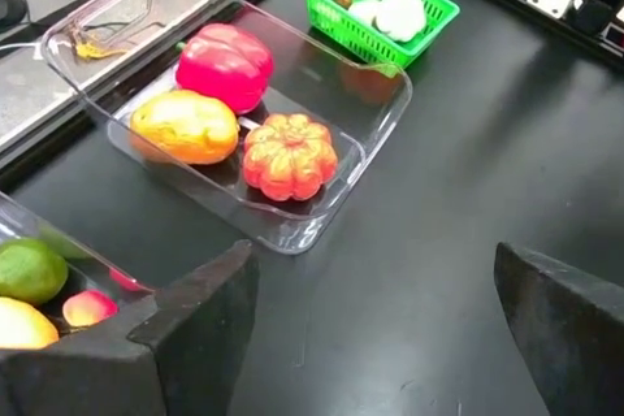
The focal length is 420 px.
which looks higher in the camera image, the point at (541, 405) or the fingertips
the fingertips

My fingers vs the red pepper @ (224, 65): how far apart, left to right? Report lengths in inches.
left 4.5 inches

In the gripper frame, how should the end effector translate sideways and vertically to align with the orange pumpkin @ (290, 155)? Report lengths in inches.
left 2.1 inches; down 1.6 inches

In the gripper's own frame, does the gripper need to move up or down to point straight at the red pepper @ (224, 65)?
up

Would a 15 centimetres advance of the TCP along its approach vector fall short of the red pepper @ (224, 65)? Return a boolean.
true

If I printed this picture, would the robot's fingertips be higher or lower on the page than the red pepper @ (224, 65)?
lower

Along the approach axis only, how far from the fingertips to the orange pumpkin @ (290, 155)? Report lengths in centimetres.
approx. 23.9 centimetres

